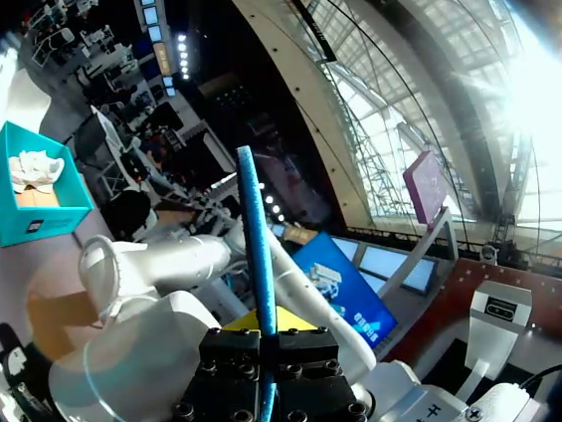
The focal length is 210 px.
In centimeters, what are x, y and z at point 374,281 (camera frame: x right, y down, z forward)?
(148.6, 107.8, 295.8)

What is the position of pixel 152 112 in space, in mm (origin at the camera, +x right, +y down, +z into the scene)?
(-3233, -2594, 4254)

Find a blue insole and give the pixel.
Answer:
[255,232]

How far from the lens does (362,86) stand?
390.7 cm

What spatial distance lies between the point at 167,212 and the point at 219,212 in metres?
1.044

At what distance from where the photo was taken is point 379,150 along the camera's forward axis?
14.953 feet

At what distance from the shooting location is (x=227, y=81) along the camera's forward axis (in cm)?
472.6

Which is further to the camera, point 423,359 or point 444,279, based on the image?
point 444,279

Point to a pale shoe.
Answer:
[36, 169]

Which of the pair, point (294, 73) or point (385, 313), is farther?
point (294, 73)

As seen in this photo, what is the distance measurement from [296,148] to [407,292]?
4379 mm

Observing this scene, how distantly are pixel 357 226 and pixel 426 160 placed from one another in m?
4.288

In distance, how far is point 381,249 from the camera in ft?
11.413

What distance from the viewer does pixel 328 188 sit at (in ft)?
18.790

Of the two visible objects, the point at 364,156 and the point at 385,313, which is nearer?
the point at 385,313

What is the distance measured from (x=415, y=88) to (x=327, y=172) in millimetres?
3155

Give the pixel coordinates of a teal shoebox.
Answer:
(41,222)

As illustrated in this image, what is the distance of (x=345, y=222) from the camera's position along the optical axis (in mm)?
5850

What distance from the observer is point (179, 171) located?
14.164ft

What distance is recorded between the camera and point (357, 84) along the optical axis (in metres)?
3.958
